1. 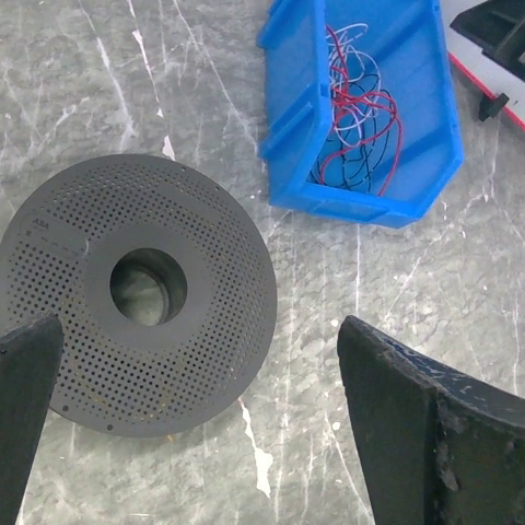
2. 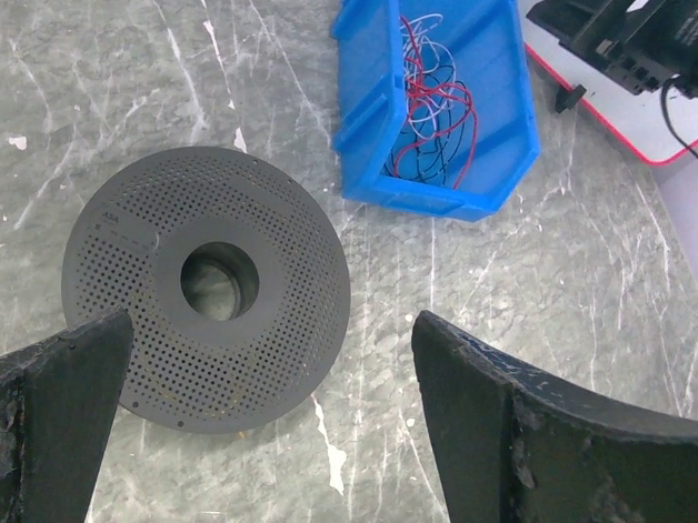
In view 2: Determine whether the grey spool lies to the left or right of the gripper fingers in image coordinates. left
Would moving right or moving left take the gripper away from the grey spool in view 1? right
